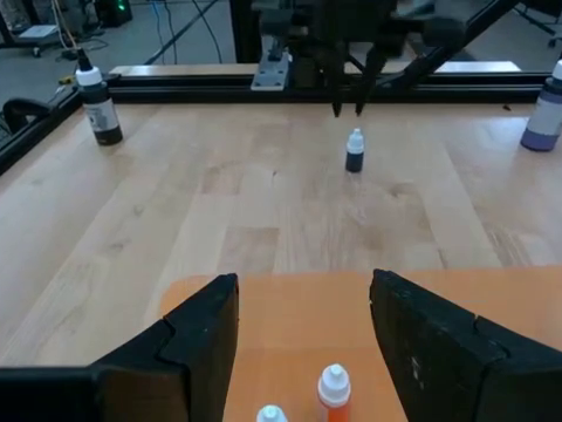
the white cap left-right offset from the fingertips - right 8.3 centimetres
the orange bottle left or right of hand - right
the white cap forward offset from the fingertips along the gripper's pointing direction - 31.2 centimetres
forward reach from the jaw tips to the orange bottle - 5.8 centimetres
